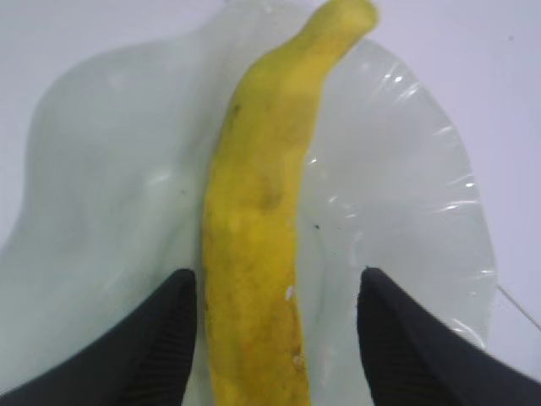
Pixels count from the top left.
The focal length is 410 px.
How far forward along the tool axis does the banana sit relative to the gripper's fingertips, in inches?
Approx. 0.8 inches.
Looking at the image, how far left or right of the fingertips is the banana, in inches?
Left by 0.3 inches.
